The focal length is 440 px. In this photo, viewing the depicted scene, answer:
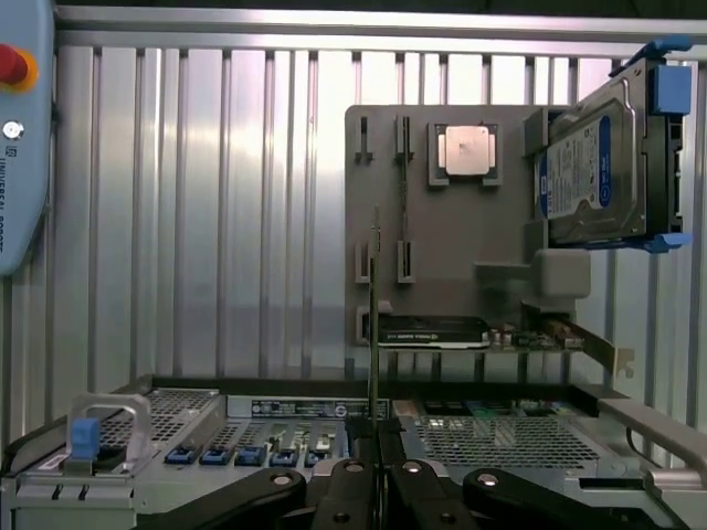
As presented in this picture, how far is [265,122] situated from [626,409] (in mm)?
379

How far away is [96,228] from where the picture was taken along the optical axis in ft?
1.302

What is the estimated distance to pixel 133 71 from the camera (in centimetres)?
39.6

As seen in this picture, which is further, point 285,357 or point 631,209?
point 285,357

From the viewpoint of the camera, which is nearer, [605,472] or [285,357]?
[605,472]

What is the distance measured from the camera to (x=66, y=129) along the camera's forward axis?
0.395 metres

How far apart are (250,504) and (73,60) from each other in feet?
1.491

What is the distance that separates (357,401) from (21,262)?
0.315 metres

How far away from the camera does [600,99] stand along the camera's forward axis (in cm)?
28.4

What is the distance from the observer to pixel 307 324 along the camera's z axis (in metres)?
0.397

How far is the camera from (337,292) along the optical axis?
396 mm

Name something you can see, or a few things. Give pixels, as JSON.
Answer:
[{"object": "ram", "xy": [376, 321]}]

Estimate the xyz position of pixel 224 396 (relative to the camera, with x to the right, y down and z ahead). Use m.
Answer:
(-0.111, 0.111, 0.378)

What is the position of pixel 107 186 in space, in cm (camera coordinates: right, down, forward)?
(-22.5, -7.7, 39.7)

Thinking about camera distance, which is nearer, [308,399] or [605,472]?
[605,472]

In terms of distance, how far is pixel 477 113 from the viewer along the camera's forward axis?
0.391 meters

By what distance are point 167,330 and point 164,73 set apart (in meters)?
0.237

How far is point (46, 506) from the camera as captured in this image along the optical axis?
0.755ft
